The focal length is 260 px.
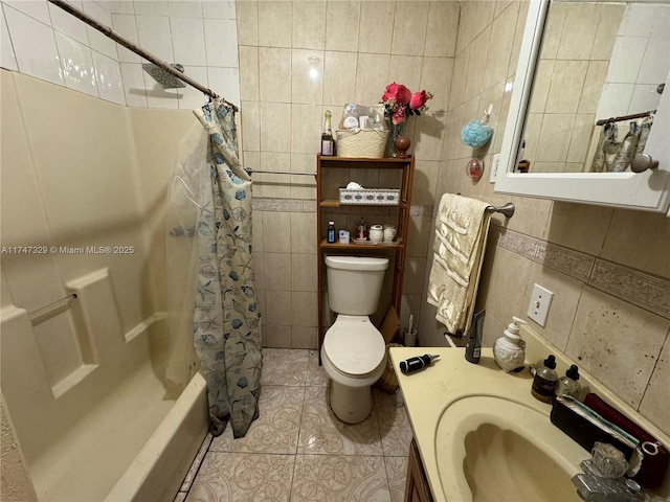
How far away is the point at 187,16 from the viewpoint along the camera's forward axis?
1438 mm

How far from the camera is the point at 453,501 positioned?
1.55 feet

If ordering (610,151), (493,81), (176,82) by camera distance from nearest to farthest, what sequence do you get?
(610,151) < (493,81) < (176,82)

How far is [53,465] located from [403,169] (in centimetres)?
220

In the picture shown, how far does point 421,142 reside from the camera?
5.35 ft

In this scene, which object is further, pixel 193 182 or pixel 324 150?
pixel 324 150

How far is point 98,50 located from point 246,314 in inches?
61.8

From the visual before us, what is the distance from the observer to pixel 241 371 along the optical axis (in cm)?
138

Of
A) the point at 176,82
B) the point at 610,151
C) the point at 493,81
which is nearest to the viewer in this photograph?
the point at 610,151

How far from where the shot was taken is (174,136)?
1.55 meters

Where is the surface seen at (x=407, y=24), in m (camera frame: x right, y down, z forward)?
(0.41, -1.27, 1.46)

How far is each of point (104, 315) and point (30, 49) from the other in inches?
46.6

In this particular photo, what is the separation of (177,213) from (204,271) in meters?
0.29

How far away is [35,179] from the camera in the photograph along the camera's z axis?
41.0 inches

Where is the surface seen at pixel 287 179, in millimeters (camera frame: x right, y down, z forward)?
(-310, -467, 1690)

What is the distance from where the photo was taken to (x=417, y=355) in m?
0.85

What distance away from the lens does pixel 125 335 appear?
1.49m

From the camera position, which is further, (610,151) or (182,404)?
(182,404)

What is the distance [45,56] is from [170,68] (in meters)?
0.57

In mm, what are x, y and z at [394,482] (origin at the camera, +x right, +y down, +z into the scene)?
(270, 1058, 1185)

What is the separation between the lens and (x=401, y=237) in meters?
1.62

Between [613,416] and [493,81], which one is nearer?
[613,416]

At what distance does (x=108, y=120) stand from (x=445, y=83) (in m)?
1.90
